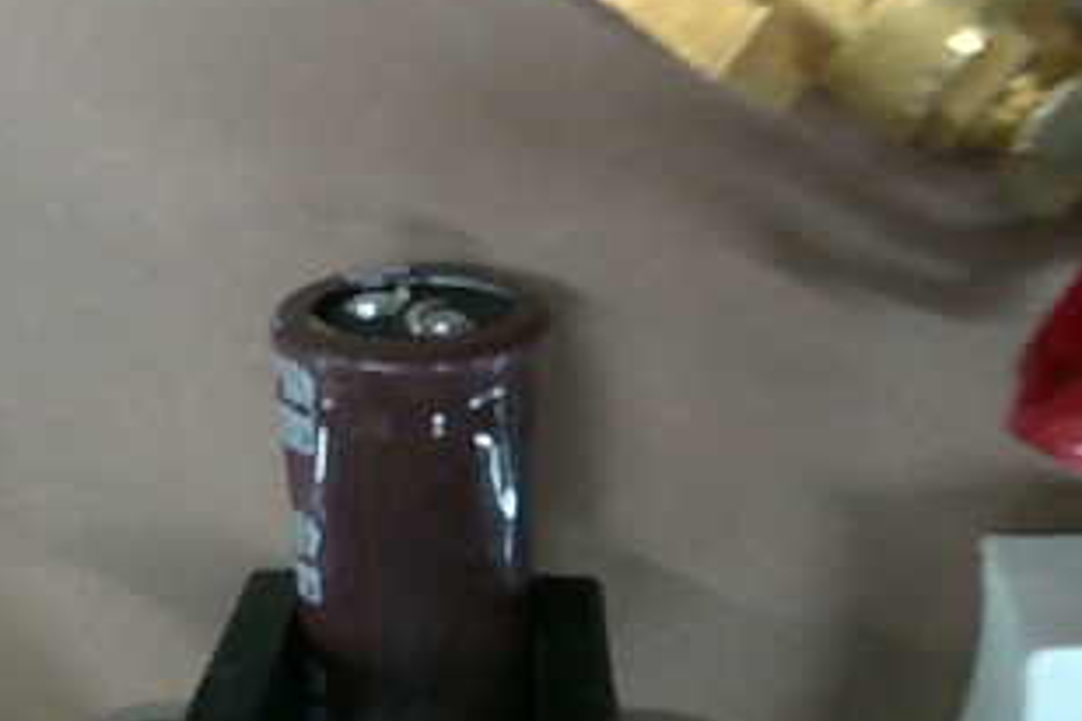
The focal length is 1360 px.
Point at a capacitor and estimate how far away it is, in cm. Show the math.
Pixel: (414, 561)
Opposite edges: (292, 574), (533, 574)
Apparent size = 533 − 292 = 241 px
Real size ≈ 2.6 cm
Depth = focal length × real size / apparent size = 1360 × 2.6 / 241 = 14.7 cm
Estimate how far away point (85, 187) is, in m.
0.162
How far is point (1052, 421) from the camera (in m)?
0.123
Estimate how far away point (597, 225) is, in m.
0.158
